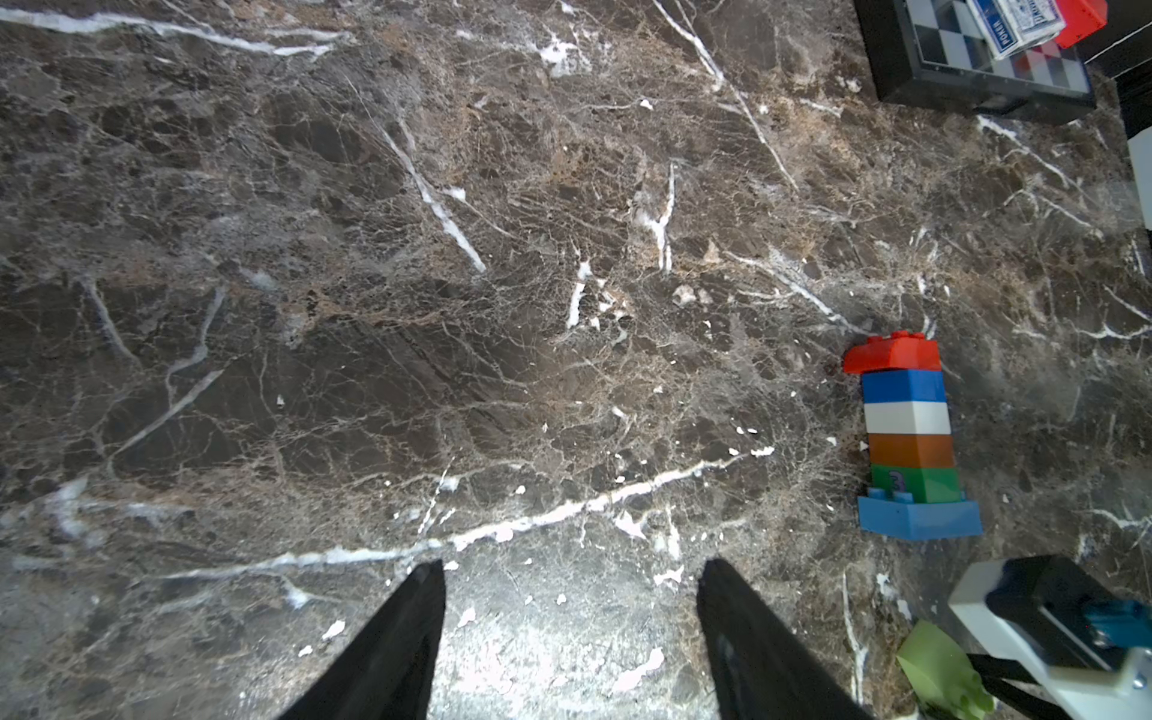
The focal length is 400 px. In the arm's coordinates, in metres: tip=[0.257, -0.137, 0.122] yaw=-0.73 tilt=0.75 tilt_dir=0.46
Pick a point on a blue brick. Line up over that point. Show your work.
Blue brick: at (902, 518)
Spot straight below the gripper: (493, 508)
Gap right in the image ~ 0.237 m
Gap up in the image ~ -0.013 m
Image right, in the arm's axes = (cos(yaw), sin(yaw)) = (cos(-0.73), sin(-0.73)) = (0.745, -0.667)
Image up, in the arm's axes = (-sin(yaw), cos(yaw)) = (0.667, 0.745)
Move = gap right * image right + gap up * image up = 0.237 * (0.745, -0.667) + (-0.013) * (0.667, 0.745) = (0.168, -0.168) m
New position = tip + move = (0.257, -0.137) + (0.168, -0.168) = (0.425, -0.305) m
Distance to move = sqrt(0.168**2 + (-0.168)**2) = 0.238 m
Lined up to begin with (within 0.02 m)? 0.238 >= 0.02, so no
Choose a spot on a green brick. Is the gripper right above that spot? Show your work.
Green brick: at (933, 486)
Spot straight below the gripper: (493, 508)
Gap right in the image ~ 0.262 m
Gap up in the image ~ 0.004 m
Image right, in the arm's axes = (cos(yaw), sin(yaw)) = (cos(-0.73), sin(-0.73)) = (0.745, -0.667)
Image up, in the arm's axes = (-sin(yaw), cos(yaw)) = (0.667, 0.745)
Move = gap right * image right + gap up * image up = 0.262 * (0.745, -0.667) + 0.004 * (0.667, 0.745) = (0.198, -0.172) m
New position = tip + move = (0.257, -0.137) + (0.198, -0.172) = (0.455, -0.309) m
Distance to move = sqrt(0.198**2 + (-0.172)**2) = 0.262 m
Lined up (within 0.02 m)? 0.262 >= 0.02, so no
